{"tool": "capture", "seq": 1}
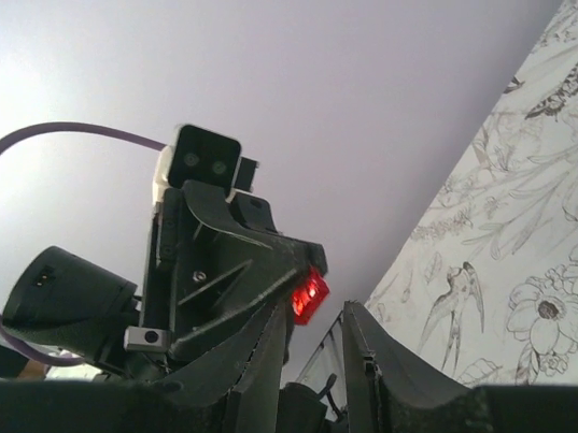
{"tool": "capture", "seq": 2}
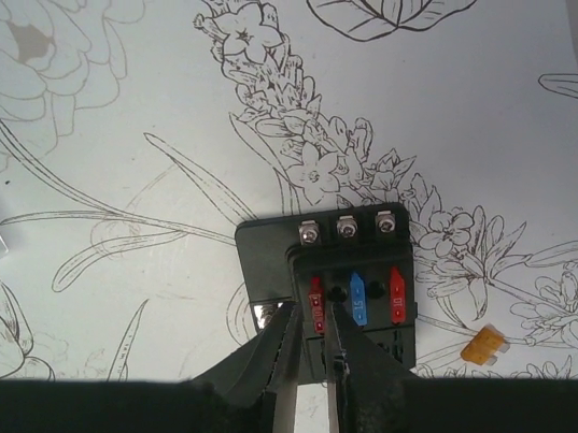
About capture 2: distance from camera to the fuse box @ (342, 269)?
163 millimetres
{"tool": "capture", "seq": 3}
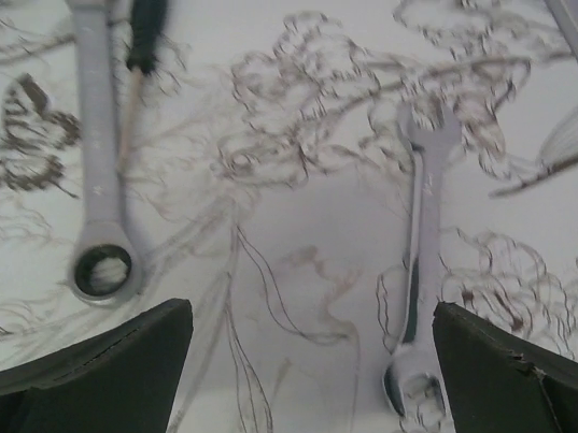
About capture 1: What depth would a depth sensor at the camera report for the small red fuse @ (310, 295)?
146 millimetres
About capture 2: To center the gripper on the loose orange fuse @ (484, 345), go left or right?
right
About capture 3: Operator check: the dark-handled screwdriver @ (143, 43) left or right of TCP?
left
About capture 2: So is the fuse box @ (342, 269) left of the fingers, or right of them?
right
